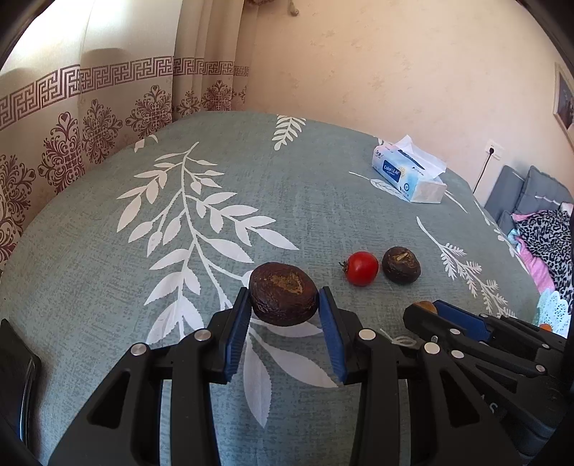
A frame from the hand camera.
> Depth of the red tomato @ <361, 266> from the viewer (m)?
0.167 m.
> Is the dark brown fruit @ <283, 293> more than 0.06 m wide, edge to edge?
No.
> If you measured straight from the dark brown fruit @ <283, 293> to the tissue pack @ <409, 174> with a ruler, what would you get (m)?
0.295 m.
